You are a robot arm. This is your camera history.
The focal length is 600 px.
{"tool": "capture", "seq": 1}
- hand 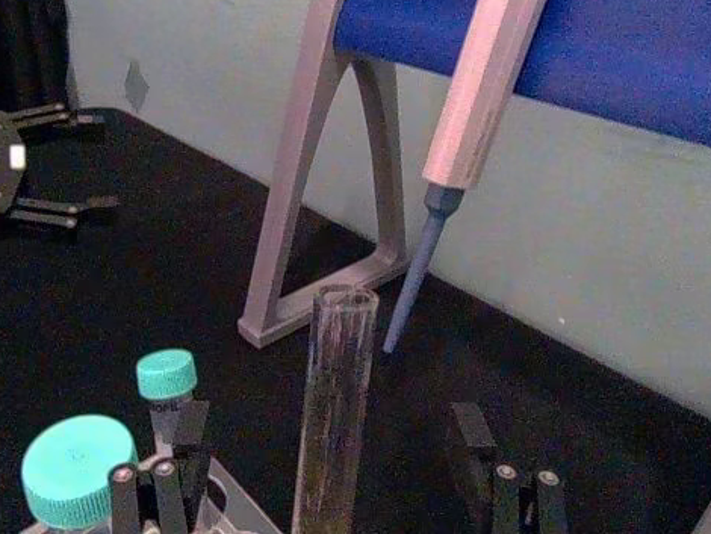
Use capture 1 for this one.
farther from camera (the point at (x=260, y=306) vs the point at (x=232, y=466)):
the point at (x=260, y=306)
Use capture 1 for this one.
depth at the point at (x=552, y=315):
45cm
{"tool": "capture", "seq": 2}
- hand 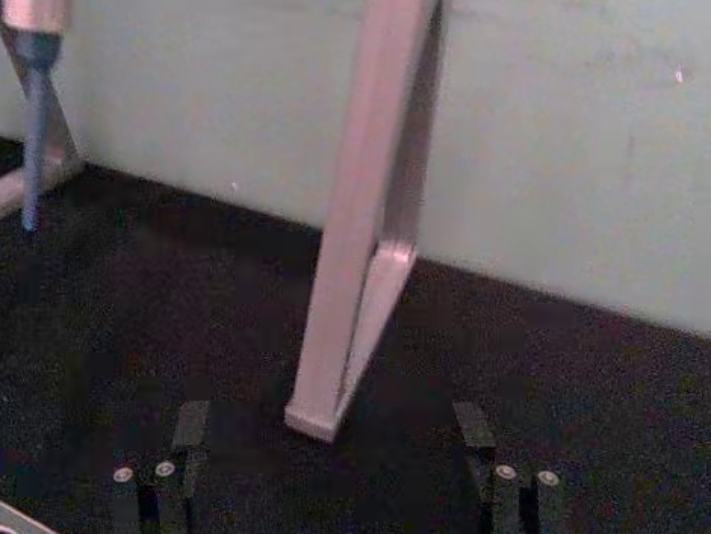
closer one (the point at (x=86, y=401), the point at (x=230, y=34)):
the point at (x=86, y=401)
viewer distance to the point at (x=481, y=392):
33cm
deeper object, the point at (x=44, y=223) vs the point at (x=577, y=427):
the point at (x=44, y=223)
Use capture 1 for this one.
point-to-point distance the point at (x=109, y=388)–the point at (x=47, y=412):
4cm
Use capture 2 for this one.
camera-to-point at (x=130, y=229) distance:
41cm
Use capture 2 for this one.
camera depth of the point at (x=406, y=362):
34cm
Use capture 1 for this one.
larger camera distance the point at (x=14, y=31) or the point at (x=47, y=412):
the point at (x=14, y=31)
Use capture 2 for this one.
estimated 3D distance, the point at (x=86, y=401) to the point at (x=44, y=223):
17cm
